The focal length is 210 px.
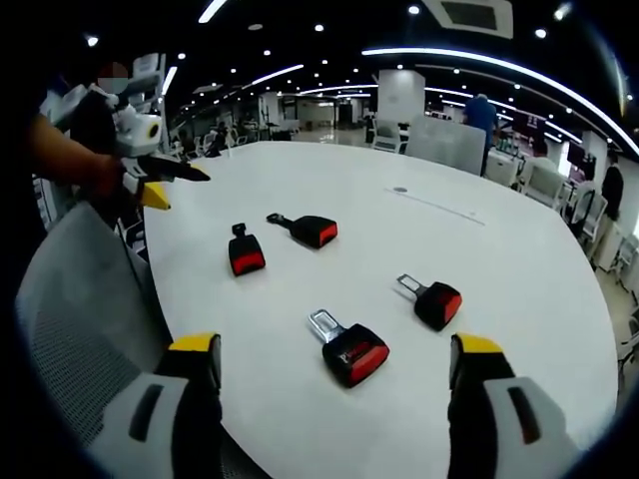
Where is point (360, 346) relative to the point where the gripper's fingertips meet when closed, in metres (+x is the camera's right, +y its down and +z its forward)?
(0.025, 0.026, 0.041)

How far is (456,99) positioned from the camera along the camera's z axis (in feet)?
13.642

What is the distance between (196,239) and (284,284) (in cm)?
23.1

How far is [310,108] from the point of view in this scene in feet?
18.009

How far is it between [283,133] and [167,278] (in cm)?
586.8

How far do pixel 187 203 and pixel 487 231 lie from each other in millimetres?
812

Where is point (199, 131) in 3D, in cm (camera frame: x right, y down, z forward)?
(-385.9, -343.8, 482.2)

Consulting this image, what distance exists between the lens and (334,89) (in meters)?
5.234

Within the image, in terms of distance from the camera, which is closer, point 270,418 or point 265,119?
point 270,418

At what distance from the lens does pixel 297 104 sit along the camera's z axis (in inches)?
214.20

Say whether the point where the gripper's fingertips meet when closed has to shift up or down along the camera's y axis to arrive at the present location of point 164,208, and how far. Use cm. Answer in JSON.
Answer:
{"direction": "up", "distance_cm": 10.7}

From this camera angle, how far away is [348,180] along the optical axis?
0.627 metres

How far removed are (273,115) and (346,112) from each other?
2239mm

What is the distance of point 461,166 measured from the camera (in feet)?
2.873

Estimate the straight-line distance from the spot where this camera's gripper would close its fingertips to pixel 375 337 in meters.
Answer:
0.066

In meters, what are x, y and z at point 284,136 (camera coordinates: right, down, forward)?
(-1.188, -3.001, 5.185)

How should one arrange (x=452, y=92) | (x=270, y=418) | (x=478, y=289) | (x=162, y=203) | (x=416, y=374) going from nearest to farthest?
(x=270, y=418) → (x=416, y=374) → (x=162, y=203) → (x=478, y=289) → (x=452, y=92)

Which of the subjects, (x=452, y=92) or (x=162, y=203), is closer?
(x=162, y=203)

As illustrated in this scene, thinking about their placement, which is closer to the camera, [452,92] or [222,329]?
[222,329]

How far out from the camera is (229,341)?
0.193 metres

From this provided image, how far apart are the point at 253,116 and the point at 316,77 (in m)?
2.286

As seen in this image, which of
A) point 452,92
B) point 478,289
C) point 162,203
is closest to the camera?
point 162,203

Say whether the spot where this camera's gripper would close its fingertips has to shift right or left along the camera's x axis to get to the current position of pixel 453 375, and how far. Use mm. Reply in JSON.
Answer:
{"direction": "right", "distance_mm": 45}

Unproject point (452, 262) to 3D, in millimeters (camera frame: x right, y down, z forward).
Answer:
(201, 28, 296)

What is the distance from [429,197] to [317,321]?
0.477 metres

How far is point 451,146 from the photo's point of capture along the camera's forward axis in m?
0.885

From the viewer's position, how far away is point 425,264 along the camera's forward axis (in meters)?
0.295
